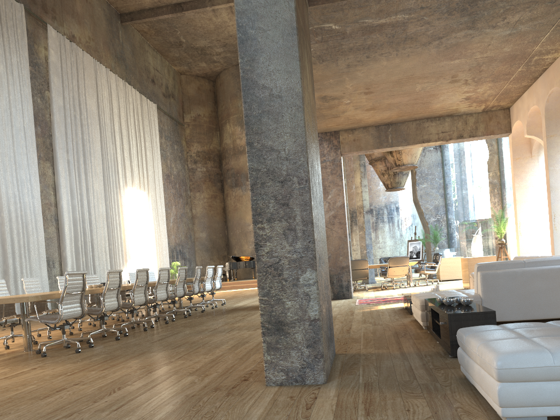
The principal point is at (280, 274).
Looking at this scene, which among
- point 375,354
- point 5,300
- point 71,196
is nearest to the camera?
point 375,354

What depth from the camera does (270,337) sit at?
351cm

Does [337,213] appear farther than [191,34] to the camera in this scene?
No

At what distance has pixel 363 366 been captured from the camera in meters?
3.91

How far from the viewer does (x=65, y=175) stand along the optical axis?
14665 mm

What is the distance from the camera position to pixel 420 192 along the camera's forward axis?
16880 mm

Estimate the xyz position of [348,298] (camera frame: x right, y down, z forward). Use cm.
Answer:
(156, 55, 1104)

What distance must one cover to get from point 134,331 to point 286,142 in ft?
18.0

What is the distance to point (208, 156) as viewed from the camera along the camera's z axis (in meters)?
26.4

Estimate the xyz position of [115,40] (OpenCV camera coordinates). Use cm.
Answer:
(-646, -918, 1883)

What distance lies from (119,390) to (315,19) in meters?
4.86

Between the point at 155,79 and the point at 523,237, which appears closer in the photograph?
the point at 523,237

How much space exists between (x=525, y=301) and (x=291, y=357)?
3.28m

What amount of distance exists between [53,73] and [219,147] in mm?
13089

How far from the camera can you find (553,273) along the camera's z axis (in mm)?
5312

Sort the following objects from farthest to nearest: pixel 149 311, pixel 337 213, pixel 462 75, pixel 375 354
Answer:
1. pixel 337 213
2. pixel 149 311
3. pixel 462 75
4. pixel 375 354

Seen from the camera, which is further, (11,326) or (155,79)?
(155,79)

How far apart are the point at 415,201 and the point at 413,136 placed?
715 cm

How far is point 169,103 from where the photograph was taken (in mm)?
23889

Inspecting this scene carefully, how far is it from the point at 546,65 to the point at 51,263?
12957 millimetres

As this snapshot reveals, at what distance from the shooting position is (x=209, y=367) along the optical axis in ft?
14.4

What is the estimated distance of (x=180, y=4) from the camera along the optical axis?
18.9 m

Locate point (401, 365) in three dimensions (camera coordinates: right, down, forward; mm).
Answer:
(971, 722, 3853)
